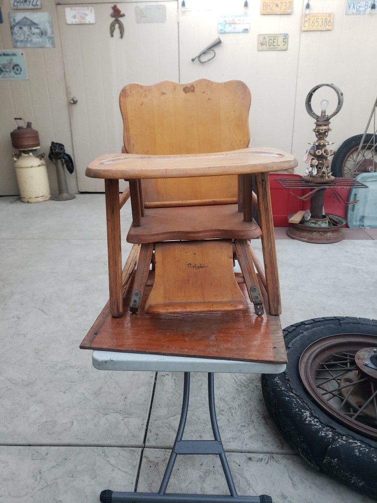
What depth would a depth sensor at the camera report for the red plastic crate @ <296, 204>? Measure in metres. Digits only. 4.56
